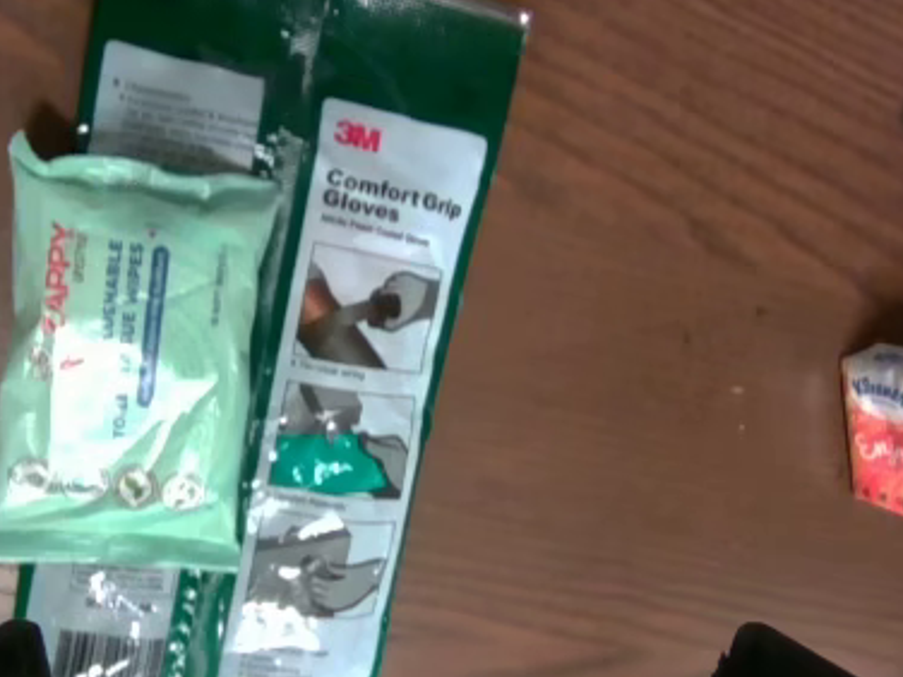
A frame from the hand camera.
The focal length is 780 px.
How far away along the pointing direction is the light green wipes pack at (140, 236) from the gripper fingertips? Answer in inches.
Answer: 5.9
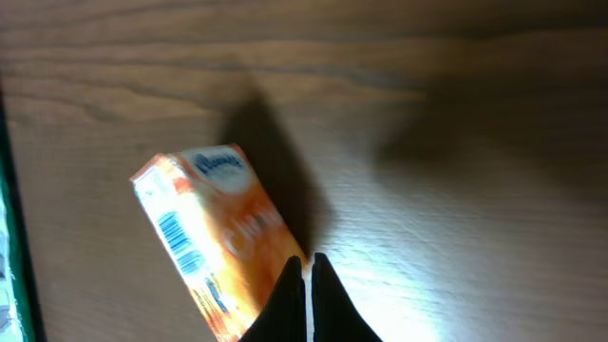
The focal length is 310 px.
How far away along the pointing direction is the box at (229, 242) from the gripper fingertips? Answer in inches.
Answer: 0.8
